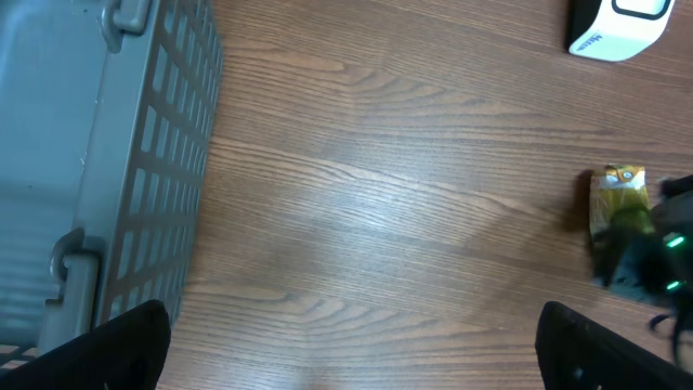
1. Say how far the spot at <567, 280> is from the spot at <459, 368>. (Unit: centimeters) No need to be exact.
18
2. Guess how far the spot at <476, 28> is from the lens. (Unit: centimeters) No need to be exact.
46
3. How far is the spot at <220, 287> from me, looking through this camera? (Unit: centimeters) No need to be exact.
40
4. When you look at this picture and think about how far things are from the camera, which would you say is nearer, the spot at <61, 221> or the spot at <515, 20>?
spot at <61, 221>
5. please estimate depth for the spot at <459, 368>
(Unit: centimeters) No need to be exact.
43
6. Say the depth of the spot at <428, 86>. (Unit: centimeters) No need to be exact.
44
